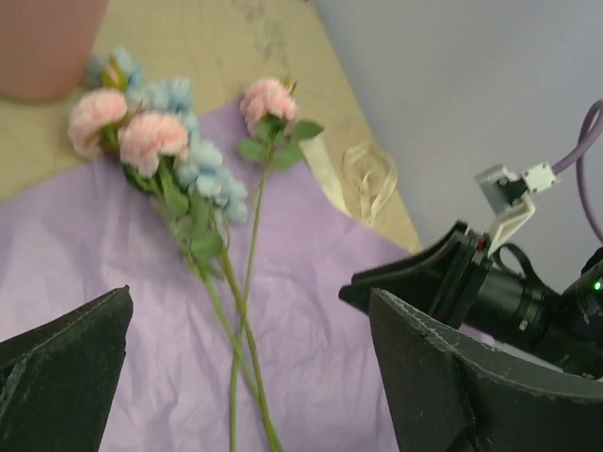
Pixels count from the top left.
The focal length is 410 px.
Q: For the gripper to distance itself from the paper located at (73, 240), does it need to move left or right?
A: Right.
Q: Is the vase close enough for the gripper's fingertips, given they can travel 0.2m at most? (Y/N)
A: N.
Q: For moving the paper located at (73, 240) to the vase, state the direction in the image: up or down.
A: Up.
